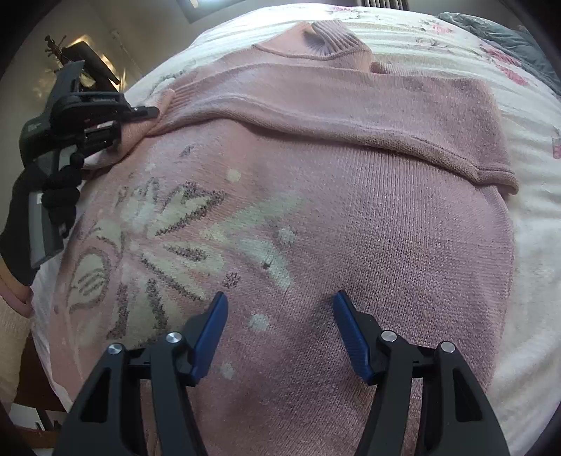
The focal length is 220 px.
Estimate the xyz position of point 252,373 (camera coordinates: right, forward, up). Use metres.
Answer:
(-0.018, 0.119, -0.087)

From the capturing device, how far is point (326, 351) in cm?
11.2

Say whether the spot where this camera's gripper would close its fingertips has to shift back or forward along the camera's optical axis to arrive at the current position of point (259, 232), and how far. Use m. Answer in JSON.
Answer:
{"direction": "forward", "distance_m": 0.025}

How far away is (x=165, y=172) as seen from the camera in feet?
0.59

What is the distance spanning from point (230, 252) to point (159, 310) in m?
0.07

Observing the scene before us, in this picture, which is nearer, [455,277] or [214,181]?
[455,277]

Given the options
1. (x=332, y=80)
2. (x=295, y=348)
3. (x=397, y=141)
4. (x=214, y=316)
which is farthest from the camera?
(x=332, y=80)

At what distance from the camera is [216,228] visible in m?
0.16

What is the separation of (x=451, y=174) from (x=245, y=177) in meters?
0.17

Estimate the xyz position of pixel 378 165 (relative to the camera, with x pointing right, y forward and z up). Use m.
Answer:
(0.074, 0.146, 0.057)

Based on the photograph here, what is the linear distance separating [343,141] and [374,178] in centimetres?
4.5

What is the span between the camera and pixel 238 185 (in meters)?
0.17

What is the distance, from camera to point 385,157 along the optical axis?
5.80 inches

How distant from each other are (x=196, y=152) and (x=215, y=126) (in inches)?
1.42

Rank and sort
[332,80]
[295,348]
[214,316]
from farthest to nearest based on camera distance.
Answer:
[332,80]
[295,348]
[214,316]

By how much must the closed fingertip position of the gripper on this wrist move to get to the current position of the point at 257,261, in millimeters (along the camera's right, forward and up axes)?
(-17, 17, 21)

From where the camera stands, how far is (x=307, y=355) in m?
0.12

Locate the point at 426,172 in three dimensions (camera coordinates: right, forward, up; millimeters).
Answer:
(110, 131, 50)

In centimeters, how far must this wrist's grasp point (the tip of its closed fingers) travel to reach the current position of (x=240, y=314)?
3.2

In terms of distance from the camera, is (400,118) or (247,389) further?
(400,118)

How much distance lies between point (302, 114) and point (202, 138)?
99 millimetres

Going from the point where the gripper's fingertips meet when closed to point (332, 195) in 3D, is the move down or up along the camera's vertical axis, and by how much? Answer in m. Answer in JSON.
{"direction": "up", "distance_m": 0.067}

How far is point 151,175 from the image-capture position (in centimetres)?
18.4

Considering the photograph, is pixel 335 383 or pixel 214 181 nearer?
pixel 335 383

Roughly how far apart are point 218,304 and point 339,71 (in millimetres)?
273

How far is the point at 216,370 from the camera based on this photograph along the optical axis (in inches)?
4.73

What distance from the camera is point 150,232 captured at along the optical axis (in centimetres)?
15.6
